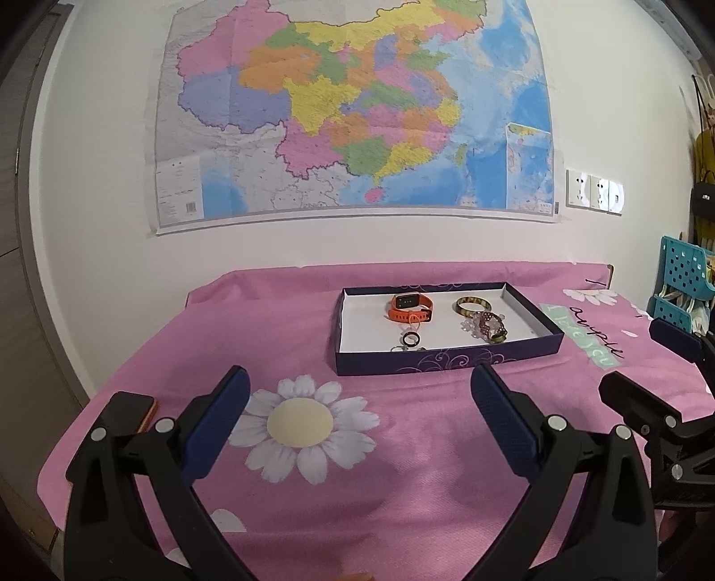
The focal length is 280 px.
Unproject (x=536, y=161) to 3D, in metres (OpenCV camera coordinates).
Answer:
(0.384, -0.275, 0.459)

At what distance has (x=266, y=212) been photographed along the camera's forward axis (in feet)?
1.655

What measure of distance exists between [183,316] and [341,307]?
0.300 m

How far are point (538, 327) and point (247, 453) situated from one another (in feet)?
1.319

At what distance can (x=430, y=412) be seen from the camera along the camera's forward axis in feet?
0.781

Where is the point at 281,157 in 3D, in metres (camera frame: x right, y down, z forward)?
(-0.147, -0.249, 0.466)

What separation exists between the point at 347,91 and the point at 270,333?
0.448 meters

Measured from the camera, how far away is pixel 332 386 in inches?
10.98

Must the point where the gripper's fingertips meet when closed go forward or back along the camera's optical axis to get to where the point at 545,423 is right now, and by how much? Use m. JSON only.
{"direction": "back", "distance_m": 0.069}

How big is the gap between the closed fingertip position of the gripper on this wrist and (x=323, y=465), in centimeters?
12.4

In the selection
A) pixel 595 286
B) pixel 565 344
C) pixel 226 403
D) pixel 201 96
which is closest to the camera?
pixel 226 403

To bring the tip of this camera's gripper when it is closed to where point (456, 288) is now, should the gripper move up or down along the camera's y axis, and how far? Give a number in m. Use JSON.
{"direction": "up", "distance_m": 0.035}

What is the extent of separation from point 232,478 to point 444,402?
8.22 inches

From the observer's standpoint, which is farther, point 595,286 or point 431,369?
point 595,286

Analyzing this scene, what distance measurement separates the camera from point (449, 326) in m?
0.382

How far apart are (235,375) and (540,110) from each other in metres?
0.694

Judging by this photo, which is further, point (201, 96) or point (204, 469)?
point (201, 96)

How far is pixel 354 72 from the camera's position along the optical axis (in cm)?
40.2

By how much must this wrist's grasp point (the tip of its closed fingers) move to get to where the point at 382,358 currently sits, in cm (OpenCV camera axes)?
(2.5, 4.0, 15.7)

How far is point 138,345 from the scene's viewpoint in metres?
0.620

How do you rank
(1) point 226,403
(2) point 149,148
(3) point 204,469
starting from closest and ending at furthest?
1. (3) point 204,469
2. (1) point 226,403
3. (2) point 149,148

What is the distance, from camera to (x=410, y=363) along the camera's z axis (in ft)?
0.952

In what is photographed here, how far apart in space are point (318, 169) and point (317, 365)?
1.158 ft

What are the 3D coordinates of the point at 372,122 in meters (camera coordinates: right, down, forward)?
(0.023, -0.305, 0.442)

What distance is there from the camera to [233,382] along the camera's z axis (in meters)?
0.093

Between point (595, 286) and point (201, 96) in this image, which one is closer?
point (201, 96)

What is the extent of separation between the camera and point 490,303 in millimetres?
440
